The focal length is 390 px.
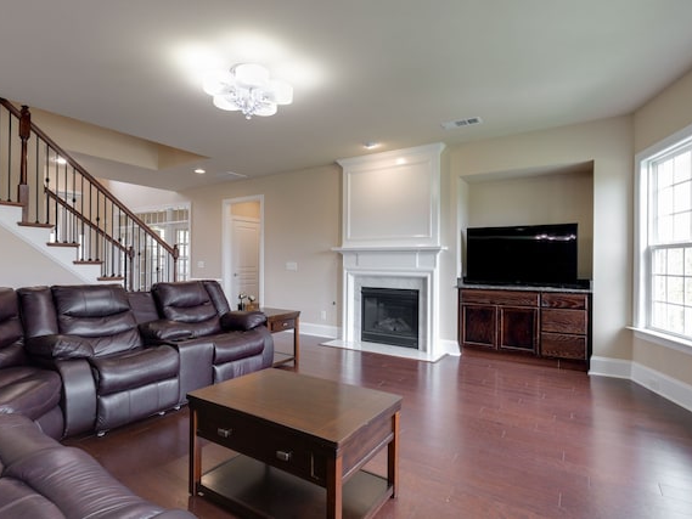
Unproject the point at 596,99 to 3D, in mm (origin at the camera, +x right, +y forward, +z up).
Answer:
(2334, 3721, 1501)

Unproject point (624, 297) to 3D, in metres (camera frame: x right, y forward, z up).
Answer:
(2.92, 4.20, -0.40)

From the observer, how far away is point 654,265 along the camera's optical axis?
12.9 ft

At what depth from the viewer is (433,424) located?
293 cm

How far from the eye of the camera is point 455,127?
14.5ft

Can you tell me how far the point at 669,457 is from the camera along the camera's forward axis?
2.51m

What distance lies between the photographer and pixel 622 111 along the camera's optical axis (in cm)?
404

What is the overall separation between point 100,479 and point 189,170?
19.2 ft

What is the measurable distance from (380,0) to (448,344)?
408 centimetres

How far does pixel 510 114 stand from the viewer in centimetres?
409

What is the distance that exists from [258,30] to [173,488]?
283 centimetres

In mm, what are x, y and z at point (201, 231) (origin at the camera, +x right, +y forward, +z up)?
(-2900, 7678, 559)

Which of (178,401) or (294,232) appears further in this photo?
(294,232)

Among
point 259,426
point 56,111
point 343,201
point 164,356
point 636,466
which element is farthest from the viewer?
point 343,201

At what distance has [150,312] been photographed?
145 inches

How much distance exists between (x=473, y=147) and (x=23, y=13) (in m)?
4.52

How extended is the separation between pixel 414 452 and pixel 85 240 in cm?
703

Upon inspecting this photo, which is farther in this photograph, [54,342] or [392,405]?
[54,342]

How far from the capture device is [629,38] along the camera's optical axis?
273cm

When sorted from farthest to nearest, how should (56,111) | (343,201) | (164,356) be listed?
(343,201) > (56,111) > (164,356)

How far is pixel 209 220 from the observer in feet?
24.8

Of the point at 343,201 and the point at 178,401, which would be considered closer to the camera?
the point at 178,401

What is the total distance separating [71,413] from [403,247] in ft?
12.9
